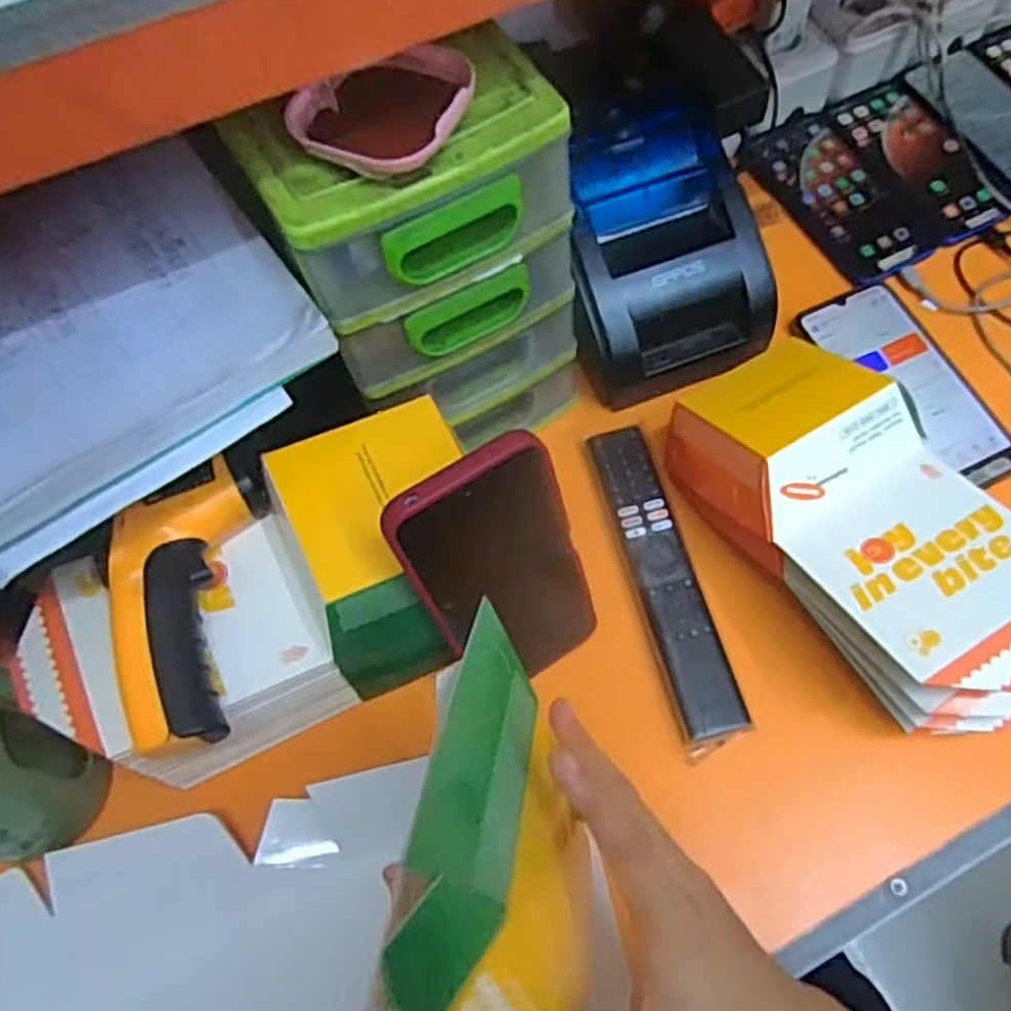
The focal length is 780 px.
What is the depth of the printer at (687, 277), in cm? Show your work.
Edge pixels: (670, 108), (670, 392)
True size across the line of sight ≈ 18.3 cm
Apparent size = 392 - 108 = 284 px
Distance from the camera = focal length × true size / apparent size = 780 × 18.3 / 284 = 50.3 cm
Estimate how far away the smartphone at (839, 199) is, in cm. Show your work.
Edge pixels: (778, 126), (906, 266)
True size across the line of sight ≈ 14.3 cm
Apparent size = √((906 - 778)² + (266 - 126)²) = 190 px
Distance from the camera = focal length × true size / apparent size = 780 × 14.3 / 190 = 58.7 cm
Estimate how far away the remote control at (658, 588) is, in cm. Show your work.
Edge pixels: (607, 432), (722, 741)
True size across the line of sight ≈ 20.5 cm
Apparent size = √((722 - 607)² + (741 - 432)²) = 330 px
Distance from the camera = focal length × true size / apparent size = 780 × 20.5 / 330 = 48.5 cm
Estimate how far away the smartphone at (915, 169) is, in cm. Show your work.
Edge pixels: (859, 93), (987, 231)
True size across the line of sight ≈ 14.4 cm
Apparent size = √((987 - 859)² + (231 - 93)²) = 188 px
Distance from the camera = focal length × true size / apparent size = 780 × 14.4 / 188 = 59.7 cm
